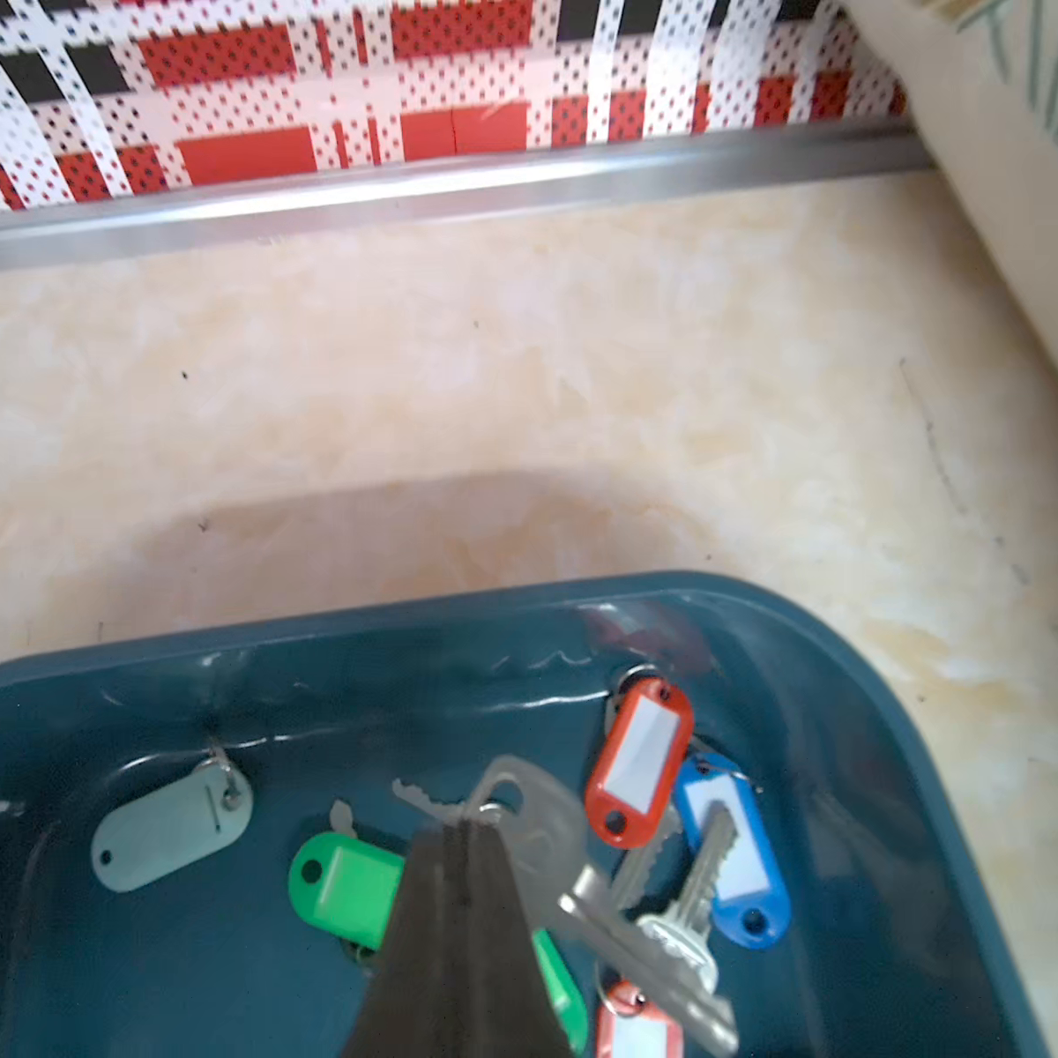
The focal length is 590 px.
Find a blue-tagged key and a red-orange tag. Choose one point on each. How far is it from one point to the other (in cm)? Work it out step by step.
Blue-tagged key: pixel (750, 901), depth ~ 16.8 cm
Red-orange tag: pixel (632, 780), depth ~ 18.0 cm
Offset across the image ~ 4.1 cm
Depth offset = 18.0 - 16.8 = 1.2 cm
Distance = sqrt(offset across the image**2 + depth offset**2) = sqrt(4.1**2 + 1.2**2) = 4.3 cm
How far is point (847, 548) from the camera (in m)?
0.217
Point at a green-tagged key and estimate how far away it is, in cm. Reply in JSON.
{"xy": [345, 875], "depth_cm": 17.0}
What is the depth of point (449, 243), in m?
0.275
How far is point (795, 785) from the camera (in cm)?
16.9
